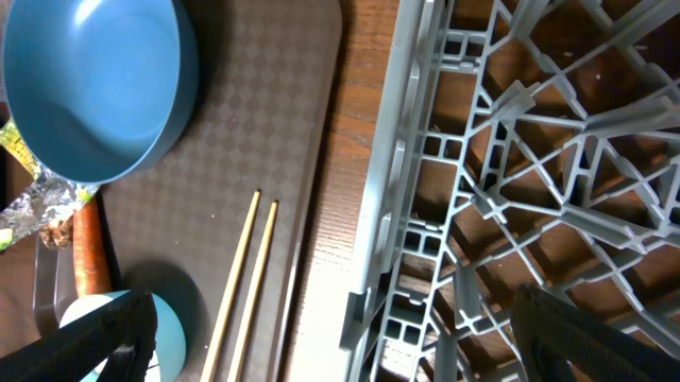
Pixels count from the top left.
With the camera held level facing north, which way from centre lies the light-blue cup near (x=171, y=343), west or east? west
If only the right half of the picture were kept, would the light-blue cup near (x=171, y=343) be cropped out? yes
